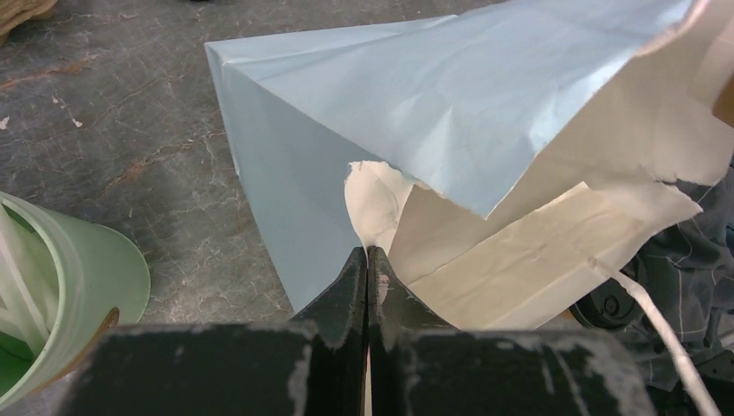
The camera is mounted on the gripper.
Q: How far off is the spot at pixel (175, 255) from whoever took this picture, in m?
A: 0.315 m.
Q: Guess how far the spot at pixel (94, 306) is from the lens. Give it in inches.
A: 7.5 in.
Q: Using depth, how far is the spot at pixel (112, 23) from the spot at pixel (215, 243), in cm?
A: 21.6 cm.
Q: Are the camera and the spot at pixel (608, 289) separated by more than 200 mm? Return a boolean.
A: True
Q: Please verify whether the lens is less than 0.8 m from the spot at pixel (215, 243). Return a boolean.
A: True
